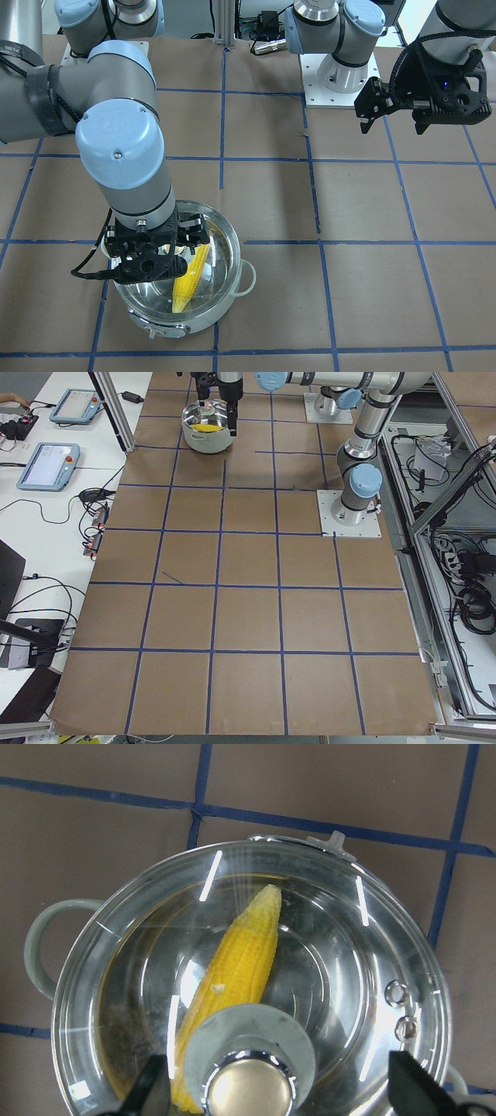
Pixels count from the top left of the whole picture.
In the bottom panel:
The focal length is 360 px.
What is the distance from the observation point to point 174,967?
11.85 inches

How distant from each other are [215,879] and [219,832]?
4.72 inches

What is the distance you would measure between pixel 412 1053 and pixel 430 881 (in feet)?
0.581

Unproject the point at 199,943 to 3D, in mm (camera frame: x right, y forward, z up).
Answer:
(-45, 301, -13)

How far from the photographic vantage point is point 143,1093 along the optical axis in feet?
0.377

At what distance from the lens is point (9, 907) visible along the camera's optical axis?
34.3cm

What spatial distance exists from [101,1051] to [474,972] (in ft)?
1.112

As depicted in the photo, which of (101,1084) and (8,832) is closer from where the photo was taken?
(101,1084)

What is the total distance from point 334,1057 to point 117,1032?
17.4cm

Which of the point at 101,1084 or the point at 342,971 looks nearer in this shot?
the point at 101,1084

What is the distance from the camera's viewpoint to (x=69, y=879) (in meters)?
0.340

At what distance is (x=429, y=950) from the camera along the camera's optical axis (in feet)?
0.712

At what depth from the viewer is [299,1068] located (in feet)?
0.606

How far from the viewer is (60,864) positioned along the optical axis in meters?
0.338

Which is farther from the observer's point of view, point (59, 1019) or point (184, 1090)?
point (184, 1090)

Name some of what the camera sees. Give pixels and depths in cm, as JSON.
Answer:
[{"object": "corn", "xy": [236, 953], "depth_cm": 25.8}]

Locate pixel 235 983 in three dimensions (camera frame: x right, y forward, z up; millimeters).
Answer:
(-13, 257, -40)

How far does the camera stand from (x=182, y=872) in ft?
0.700
